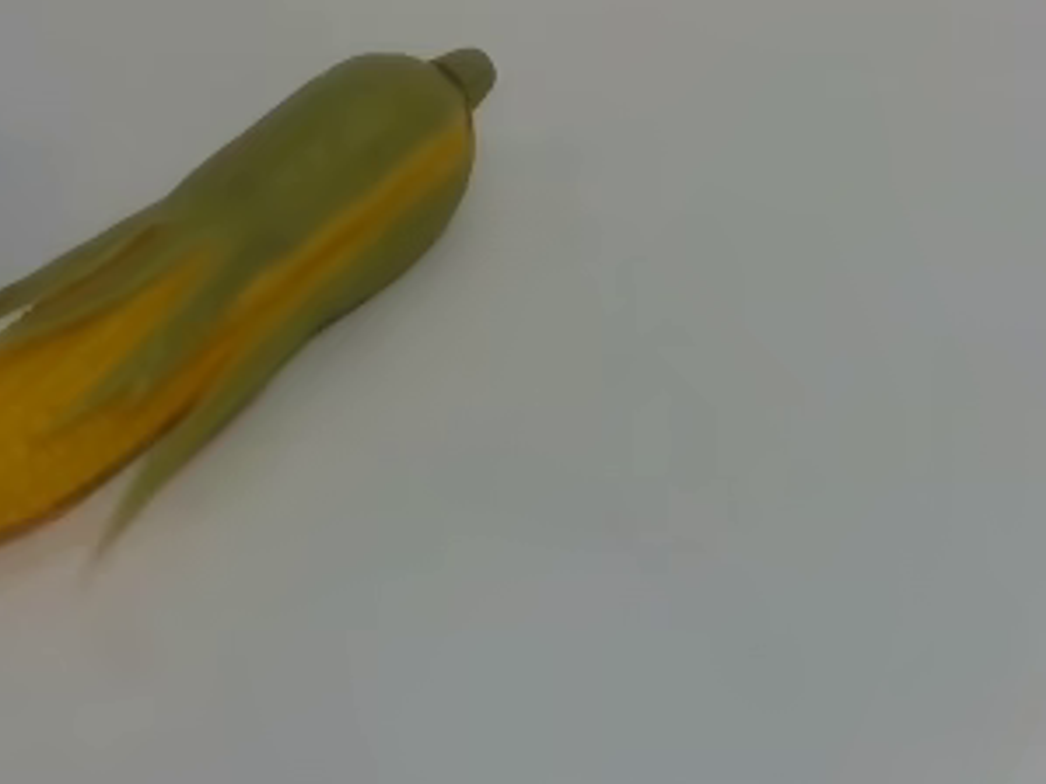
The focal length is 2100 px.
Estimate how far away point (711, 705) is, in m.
0.463
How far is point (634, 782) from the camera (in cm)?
45.0
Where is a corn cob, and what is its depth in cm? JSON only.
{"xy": [152, 330], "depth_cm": 48.0}
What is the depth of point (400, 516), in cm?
49.6
